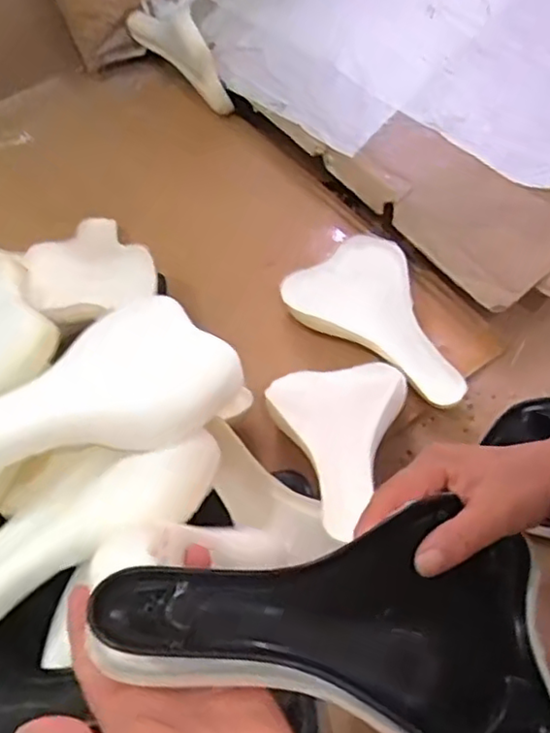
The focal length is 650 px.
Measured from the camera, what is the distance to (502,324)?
706mm

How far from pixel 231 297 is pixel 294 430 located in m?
0.26

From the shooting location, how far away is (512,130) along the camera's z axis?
0.76m

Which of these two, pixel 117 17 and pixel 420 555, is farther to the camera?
pixel 117 17

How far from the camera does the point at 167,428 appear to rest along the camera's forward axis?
20.75 inches

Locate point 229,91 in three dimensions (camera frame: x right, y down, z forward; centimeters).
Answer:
(-6.2, -39.9, 95.5)

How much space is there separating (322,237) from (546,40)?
0.39 meters

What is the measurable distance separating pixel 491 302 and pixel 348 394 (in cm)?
19.4

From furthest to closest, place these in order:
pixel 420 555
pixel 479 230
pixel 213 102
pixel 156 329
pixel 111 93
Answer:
pixel 111 93 → pixel 213 102 → pixel 479 230 → pixel 156 329 → pixel 420 555

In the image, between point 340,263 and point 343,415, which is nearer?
point 343,415

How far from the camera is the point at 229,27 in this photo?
99.1 cm

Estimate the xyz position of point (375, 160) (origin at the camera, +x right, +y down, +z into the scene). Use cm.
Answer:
(12.6, -25.2, 78.5)

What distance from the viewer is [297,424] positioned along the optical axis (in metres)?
0.60

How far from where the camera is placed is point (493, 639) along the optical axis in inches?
13.30

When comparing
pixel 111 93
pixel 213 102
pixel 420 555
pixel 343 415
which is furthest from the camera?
pixel 111 93

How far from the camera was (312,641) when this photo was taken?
31.3 centimetres

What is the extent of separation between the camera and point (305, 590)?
1.062 feet

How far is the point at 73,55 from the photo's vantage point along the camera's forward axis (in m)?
1.10

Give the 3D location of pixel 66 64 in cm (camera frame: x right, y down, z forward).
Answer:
(-33.4, -49.3, 110.6)

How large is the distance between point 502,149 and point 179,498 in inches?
21.54

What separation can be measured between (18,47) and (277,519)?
2.916ft

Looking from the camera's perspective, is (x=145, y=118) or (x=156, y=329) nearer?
(x=156, y=329)

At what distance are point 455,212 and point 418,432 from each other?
25.8 centimetres
